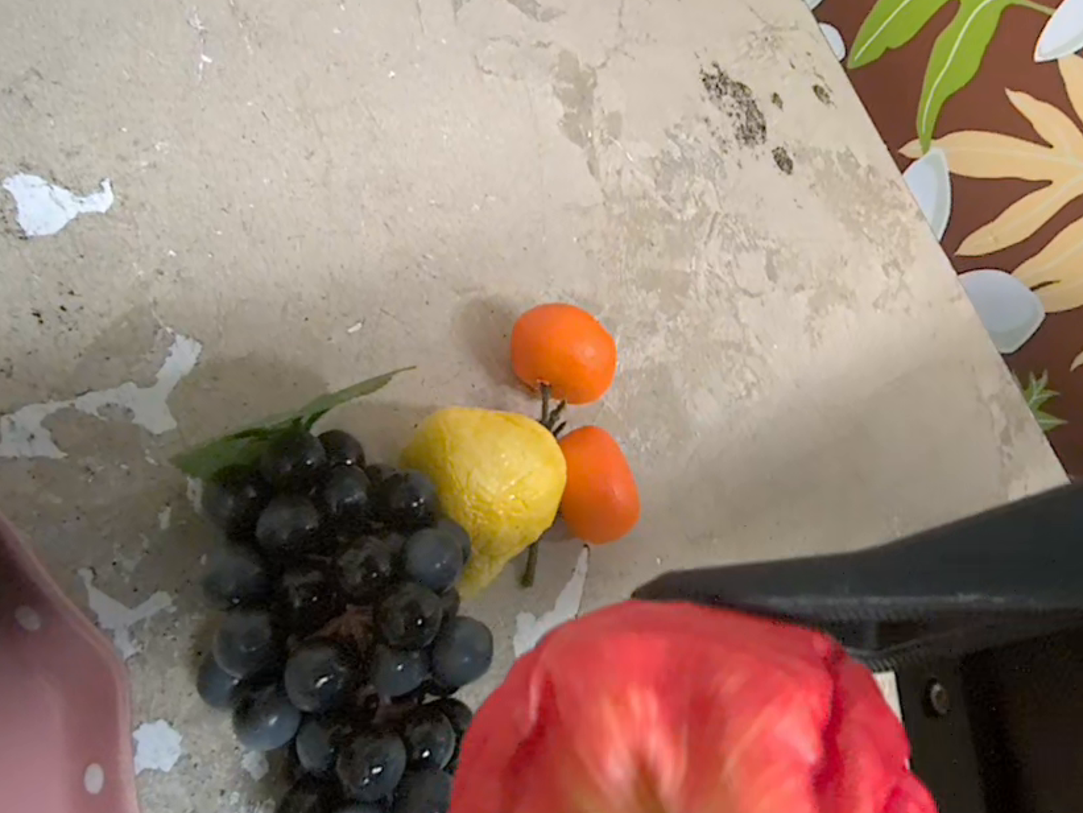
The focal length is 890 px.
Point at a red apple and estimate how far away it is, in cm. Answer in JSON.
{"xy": [682, 721], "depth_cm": 10.6}
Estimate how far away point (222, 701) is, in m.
0.247
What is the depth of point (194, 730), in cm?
25.4
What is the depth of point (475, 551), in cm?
29.5
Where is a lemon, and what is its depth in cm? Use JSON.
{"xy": [488, 457], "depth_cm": 28.9}
